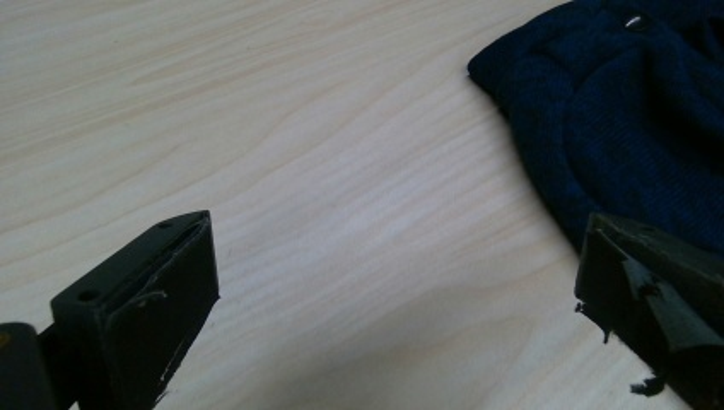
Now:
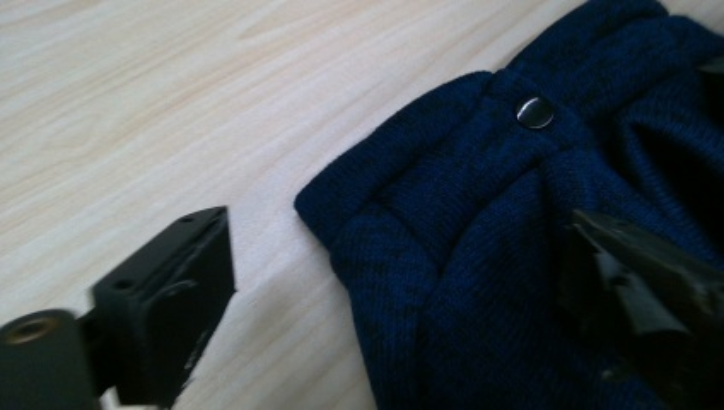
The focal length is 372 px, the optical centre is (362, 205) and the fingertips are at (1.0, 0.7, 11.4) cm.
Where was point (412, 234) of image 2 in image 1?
[560, 65]
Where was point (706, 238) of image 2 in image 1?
out of view
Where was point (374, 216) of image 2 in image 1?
[535, 56]
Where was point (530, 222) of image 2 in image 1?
[632, 77]
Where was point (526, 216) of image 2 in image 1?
[632, 69]
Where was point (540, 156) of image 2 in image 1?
[639, 45]
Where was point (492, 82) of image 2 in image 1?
[609, 1]
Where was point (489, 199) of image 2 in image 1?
[608, 58]
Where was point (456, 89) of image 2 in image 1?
[585, 1]
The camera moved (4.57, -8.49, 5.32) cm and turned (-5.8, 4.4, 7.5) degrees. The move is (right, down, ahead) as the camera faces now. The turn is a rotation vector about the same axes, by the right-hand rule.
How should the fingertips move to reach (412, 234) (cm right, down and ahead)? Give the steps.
In image 1: (560, 65)
Lens distortion: small
With the camera's turn undone = (560, 65) rotated by (5.8, -4.4, -7.5) degrees = (511, 3)
Shift in y = 3 - 234 = -231 px
Pixels from centre = 3 - 205 = -202 px
Depth = (focal length · move down - pixels from centre · move ahead) / shift = (372 · (-8.49) - (-202) · 5.32) / (-231) = (-3158.28 - (-1074.64)) / (-231) = -2083.64 / (-231) = 9.0 cm
Right of the camera = (x - centre x) · depth / focal length = (412 - 362) · 9.0 / 372 = 1.2 cm
Down from the camera = (y - centre y) · depth / focal length = (234 - 205) · 9.0 / 372 = 0.7 cm
Offset = (right, down, depth) - fingertips = (1.2, 0.7, 9.0) - (1.0, 0.7, 11.4) = (0.2, 0.0, -2.4) cm
Between the fingers? yes
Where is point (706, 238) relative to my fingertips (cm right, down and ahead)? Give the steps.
In image 1: out of view, so can't triangulate
Depth ≈ 9.7 cm
Right of the camera = (x - centre x) · depth / focal length = (706 - 362) · 9.7 / 372 = 9.0 cm
Down from the camera = (y - centre y) · depth / focal length = (238 - 205) · 9.7 / 372 = 0.9 cm
Offset = (right, down, depth) - fingertips = (9.0, 0.9, 9.7) - (1.0, 0.7, 11.4) = (8.0, 0.2, -1.7) cm
Between the fingers? no
